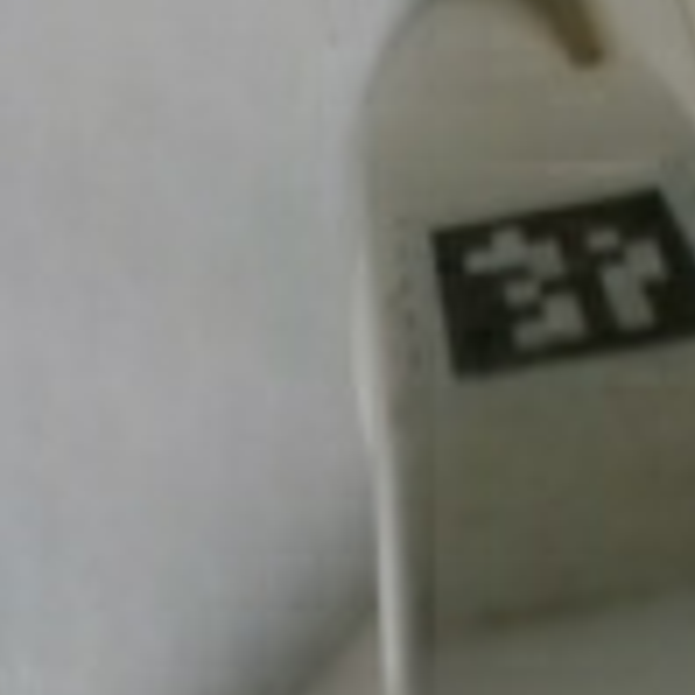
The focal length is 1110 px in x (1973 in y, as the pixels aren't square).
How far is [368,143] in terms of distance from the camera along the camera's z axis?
13.9cm

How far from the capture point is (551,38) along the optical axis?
0.130 metres

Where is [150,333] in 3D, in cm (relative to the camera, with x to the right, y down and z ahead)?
(-2.6, -0.1, 14.9)

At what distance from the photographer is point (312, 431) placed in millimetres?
152

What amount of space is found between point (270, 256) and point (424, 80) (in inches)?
1.11

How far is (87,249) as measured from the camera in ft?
0.482

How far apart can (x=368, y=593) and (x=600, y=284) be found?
0.263 feet

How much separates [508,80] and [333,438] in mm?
43

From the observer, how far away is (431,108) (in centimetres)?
12.3

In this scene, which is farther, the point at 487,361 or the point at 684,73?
the point at 684,73

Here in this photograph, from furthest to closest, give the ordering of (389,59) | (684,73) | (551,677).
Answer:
1. (389,59)
2. (684,73)
3. (551,677)

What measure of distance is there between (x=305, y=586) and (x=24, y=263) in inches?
1.76

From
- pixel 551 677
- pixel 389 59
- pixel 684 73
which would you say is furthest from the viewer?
pixel 389 59

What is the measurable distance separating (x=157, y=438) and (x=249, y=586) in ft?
0.057

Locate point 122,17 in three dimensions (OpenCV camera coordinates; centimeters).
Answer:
(-2.8, -2.3, 14.2)

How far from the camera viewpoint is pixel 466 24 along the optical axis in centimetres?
13.3

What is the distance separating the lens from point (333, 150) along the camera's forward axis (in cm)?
14.5

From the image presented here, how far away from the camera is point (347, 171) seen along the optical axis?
146mm

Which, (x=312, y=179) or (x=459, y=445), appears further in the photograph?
(x=312, y=179)

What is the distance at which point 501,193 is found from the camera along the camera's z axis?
9.8cm

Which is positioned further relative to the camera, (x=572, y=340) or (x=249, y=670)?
(x=249, y=670)

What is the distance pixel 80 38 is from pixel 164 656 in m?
0.050

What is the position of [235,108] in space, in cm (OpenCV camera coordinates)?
(-1.4, -1.7, 14.4)
